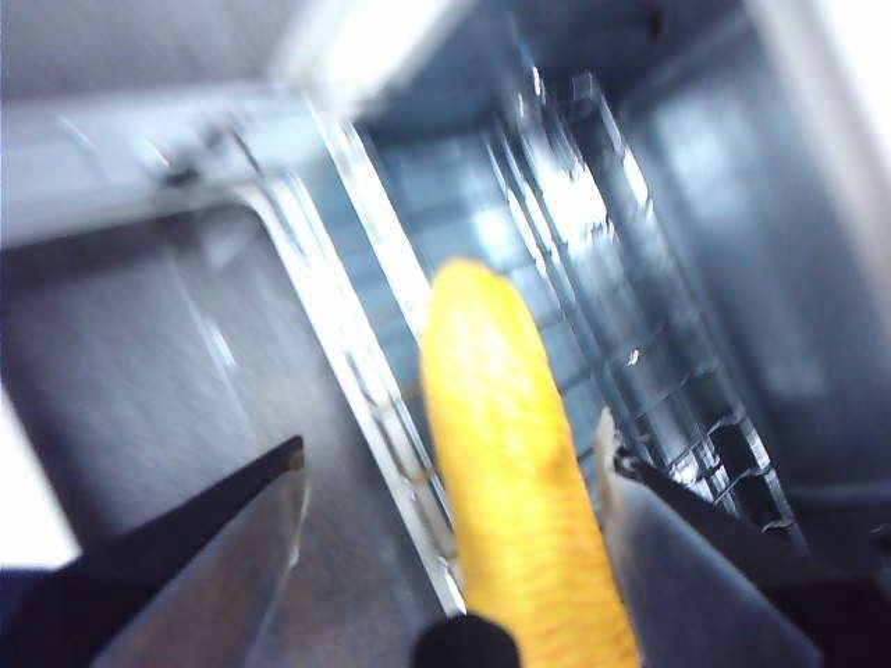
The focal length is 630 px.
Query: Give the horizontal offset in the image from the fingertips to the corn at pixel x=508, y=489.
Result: Right by 0.010m.
